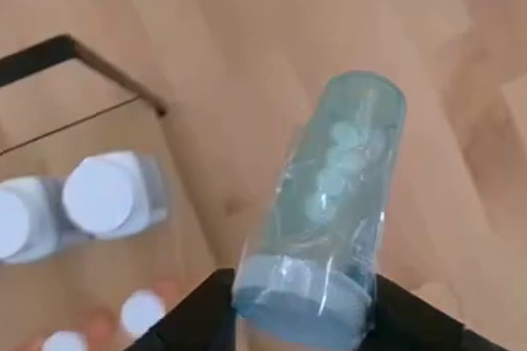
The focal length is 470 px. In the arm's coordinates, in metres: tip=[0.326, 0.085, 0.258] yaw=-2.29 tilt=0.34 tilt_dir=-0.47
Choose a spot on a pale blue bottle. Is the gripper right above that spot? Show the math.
Pale blue bottle: at (317, 209)
Where the gripper would land: (303, 287)
Error right in the picture ≈ 0.003 m
Error up in the picture ≈ 0.019 m
Picture right, in the arm's axes = (cos(yaw), sin(yaw)) = (cos(-2.29), sin(-2.29)) = (-0.659, -0.752)
Picture up, in the arm's axes = (-sin(yaw), cos(yaw)) = (0.752, -0.659)
Move = error right * picture right + error up * picture up = 0.003 * (-0.659, -0.752) + 0.019 * (0.752, -0.659) = (0.012, -0.015) m
Goal = tip + move = (0.326, 0.085) + (0.012, -0.015) = (0.338, 0.070) m
Length of the move = sqrt(0.012^2 + (-0.015)^2) = 0.019 m
Lined up (within 0.02 m)? 0.019 < 0.02, so yes
